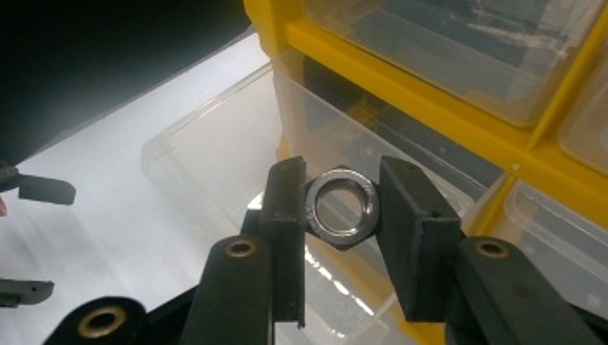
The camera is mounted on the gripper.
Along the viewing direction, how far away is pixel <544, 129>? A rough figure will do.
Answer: 115 mm
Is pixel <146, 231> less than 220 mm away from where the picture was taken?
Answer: nope
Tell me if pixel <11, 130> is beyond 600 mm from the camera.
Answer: nope
